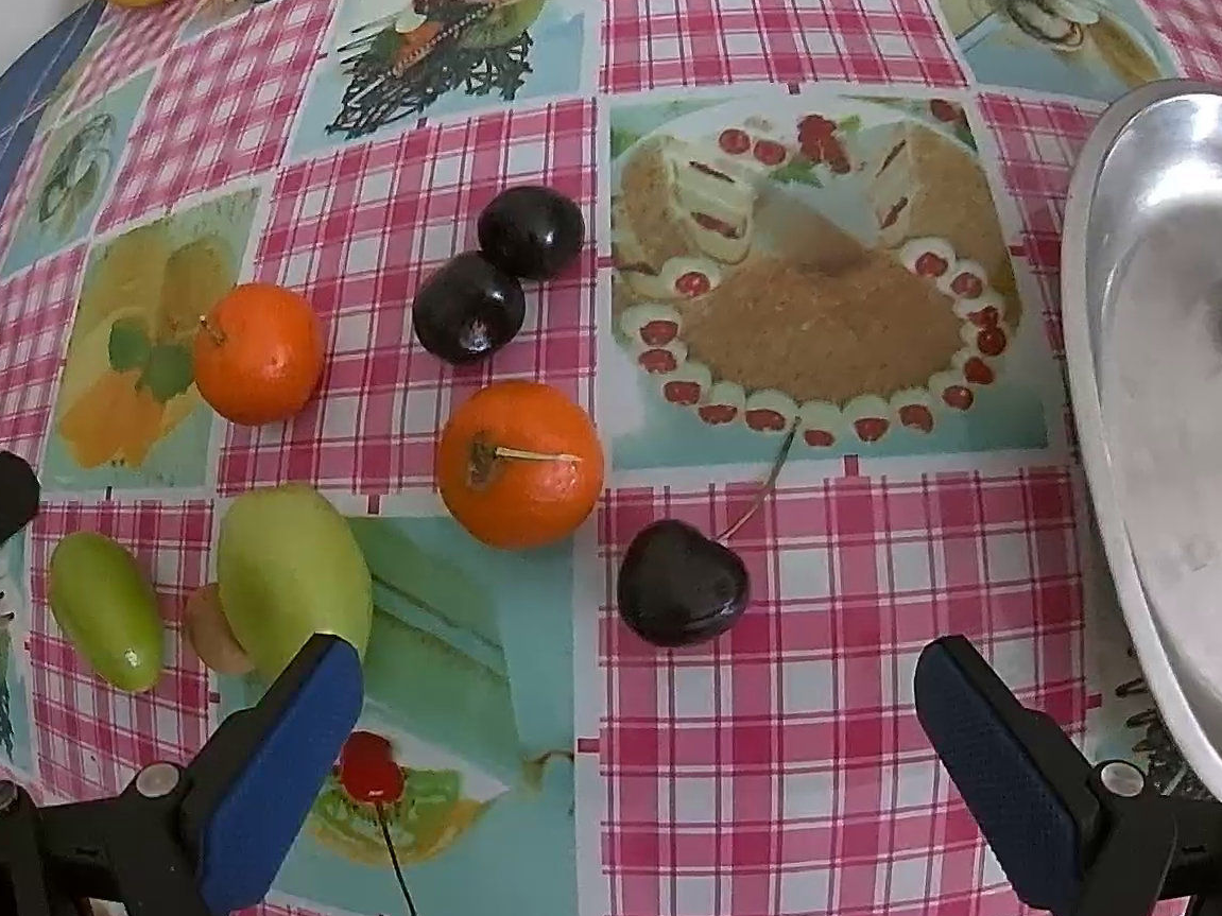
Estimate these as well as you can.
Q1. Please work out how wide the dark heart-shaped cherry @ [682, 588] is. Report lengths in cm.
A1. 2.6 cm

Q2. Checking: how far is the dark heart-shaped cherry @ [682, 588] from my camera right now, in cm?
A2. 12.8 cm

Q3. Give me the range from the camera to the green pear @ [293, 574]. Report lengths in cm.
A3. 12.7 cm

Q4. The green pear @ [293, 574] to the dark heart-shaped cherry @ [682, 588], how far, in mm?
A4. 84 mm

